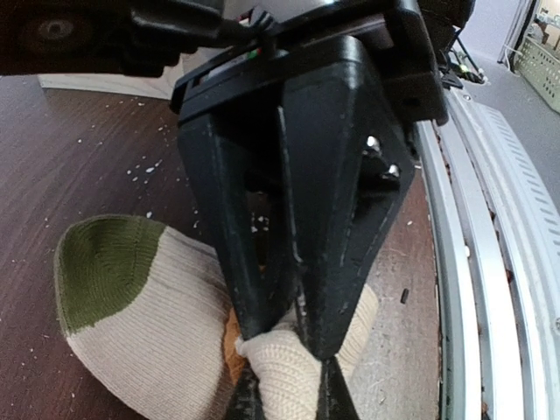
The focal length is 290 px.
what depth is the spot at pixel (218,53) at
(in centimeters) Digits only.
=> 9.7
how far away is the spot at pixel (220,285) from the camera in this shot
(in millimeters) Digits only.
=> 124
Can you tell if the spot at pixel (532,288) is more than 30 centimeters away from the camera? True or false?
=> False
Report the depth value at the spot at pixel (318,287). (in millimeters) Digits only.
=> 72
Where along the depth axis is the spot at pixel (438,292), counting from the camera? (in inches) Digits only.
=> 5.5
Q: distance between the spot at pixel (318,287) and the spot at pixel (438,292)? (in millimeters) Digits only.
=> 101
